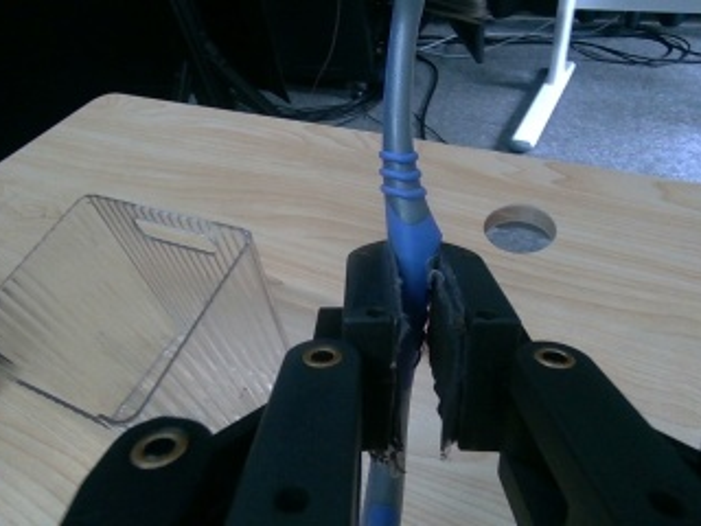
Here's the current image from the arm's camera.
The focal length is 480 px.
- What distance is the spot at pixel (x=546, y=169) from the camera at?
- approx. 14.8 in
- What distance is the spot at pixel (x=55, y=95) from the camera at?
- approx. 46.6 in
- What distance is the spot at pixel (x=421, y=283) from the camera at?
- approx. 4.0 in
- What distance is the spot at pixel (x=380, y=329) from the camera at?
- approx. 3.0 in
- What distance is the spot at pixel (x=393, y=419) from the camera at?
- approx. 3.2 in
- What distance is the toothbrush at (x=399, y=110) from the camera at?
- approx. 3.7 in
